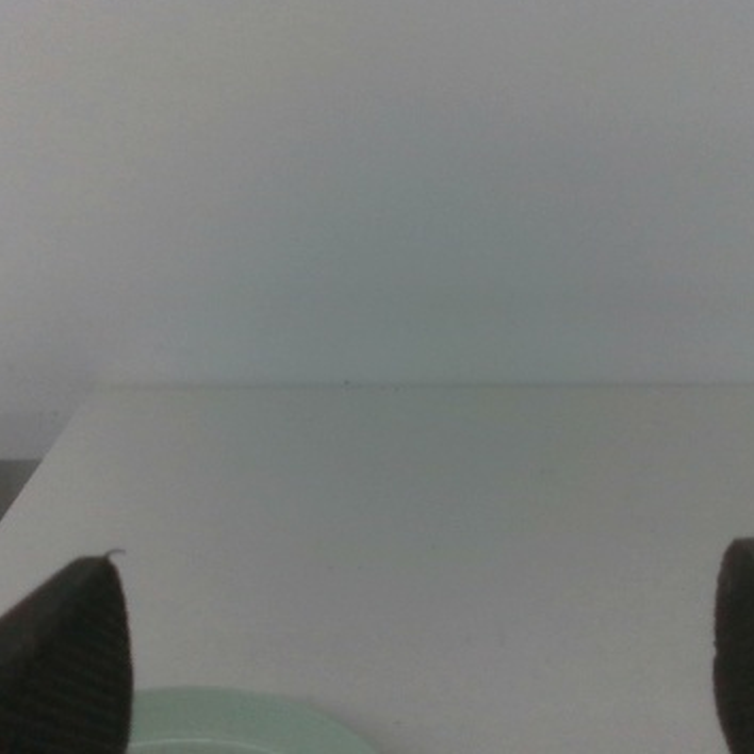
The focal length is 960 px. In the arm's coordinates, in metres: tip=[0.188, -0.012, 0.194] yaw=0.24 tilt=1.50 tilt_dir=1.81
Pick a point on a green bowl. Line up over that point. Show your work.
Green bowl: pixel (190, 720)
Where the gripper would land: below the image
Offset right in the image: about -0.075 m
Offset up in the image: about 0.183 m
Image right, in the arm's axes = (cos(yaw), sin(yaw)) = (cos(0.24), sin(0.24)) = (0.971, 0.238)
Image up, in the arm's axes = (-sin(yaw), cos(yaw)) = (-0.238, 0.971)
Move = offset right * image right + offset up * image up = -0.075 * (0.971, 0.238) + 0.183 * (-0.238, 0.971) = (-0.116, 0.160) m
New position = tip + move = (0.188, -0.012) + (-0.116, 0.160) = (0.072, 0.148) m
Distance to move = sqrt((-0.116)^2 + 0.160^2) = 0.198 m
Lined up to begin with (within 0.02 m)? 0.198 >= 0.02, so no
